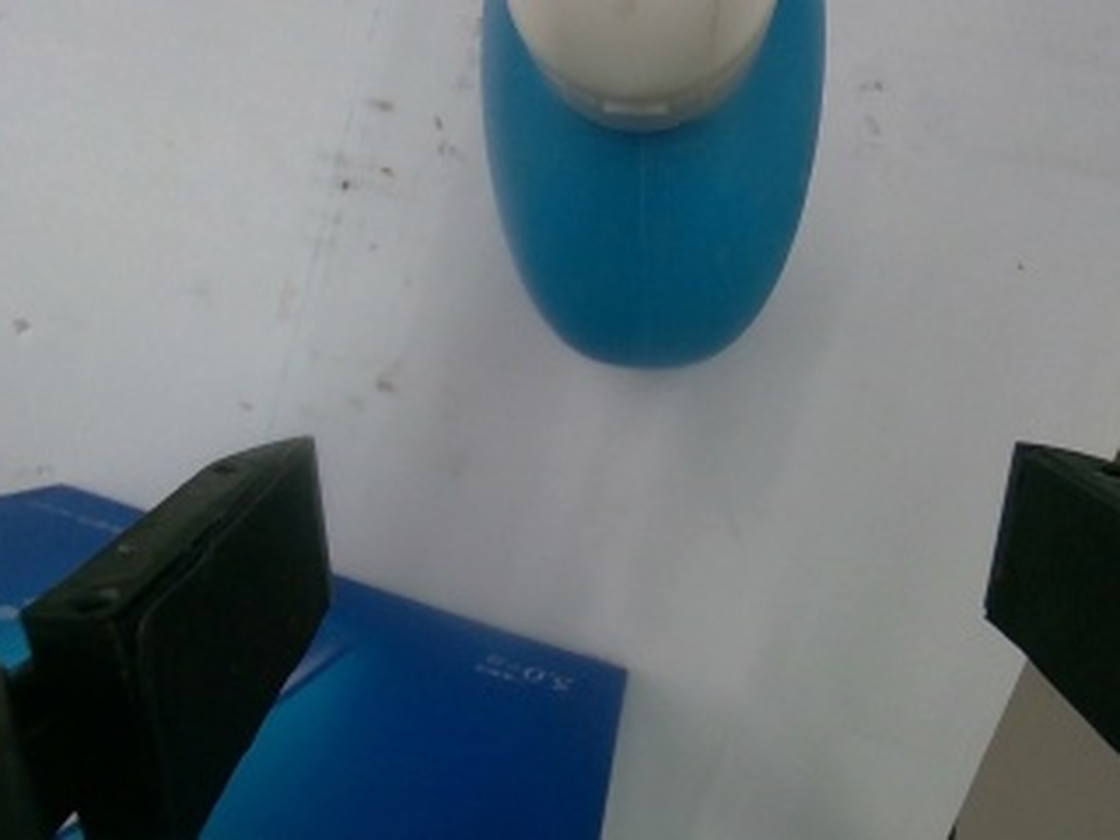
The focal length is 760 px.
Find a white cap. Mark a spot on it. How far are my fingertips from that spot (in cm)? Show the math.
Where the fingertips would meet: pixel (646, 471), depth ~ 11.4 cm
White cap: pixel (645, 61), depth ~ 8.7 cm
Forward = object depth - fingertip depth = 8.7 - 11.4 = -2.7 cm
Right of the fingertips ~ -0.2 cm
Down from the fingertips ~ -4.9 cm
Straight-line distance = sqrt(forward**2 + right**2 + down**2) = sqrt((-2.7)**2 + (-0.2)**2 + (-4.9)**2) = 5.6 cm
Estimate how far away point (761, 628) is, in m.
0.285
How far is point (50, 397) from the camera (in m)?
0.309
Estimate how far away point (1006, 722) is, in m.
0.306
